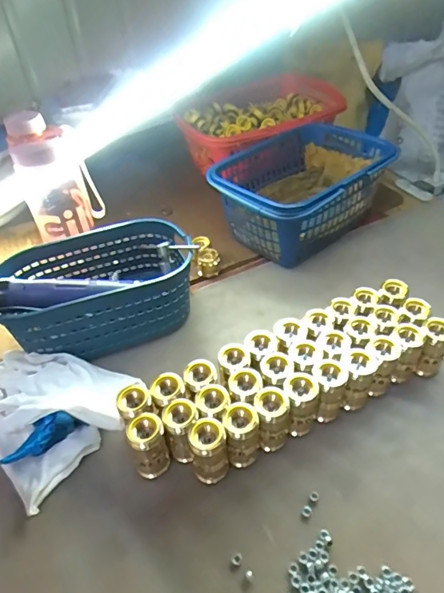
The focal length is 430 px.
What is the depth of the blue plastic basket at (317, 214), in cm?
64.0
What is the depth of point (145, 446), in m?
0.375
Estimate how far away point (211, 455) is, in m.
0.367
